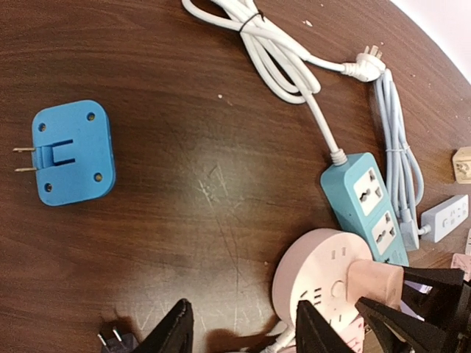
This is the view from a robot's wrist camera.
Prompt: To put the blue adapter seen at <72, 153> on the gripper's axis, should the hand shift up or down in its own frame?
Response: up

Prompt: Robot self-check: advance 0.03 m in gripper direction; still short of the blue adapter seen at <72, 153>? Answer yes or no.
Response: Yes.

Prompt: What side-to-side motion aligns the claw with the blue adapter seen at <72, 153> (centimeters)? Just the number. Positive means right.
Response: -10.9

